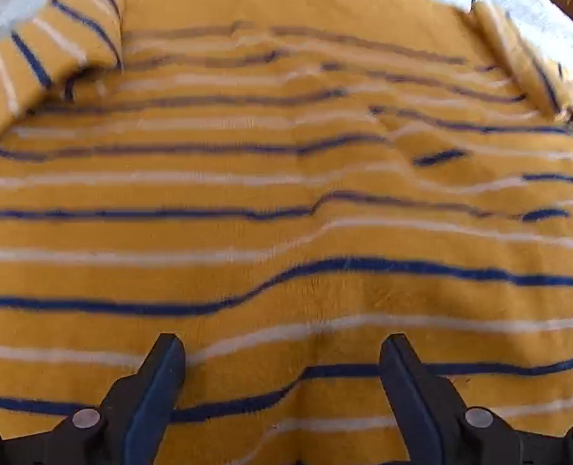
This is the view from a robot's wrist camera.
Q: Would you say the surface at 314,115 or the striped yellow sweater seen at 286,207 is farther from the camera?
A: The surface at 314,115.
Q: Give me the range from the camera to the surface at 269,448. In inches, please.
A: ~4.3 in.
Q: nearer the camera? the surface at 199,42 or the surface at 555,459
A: The surface at 555,459.
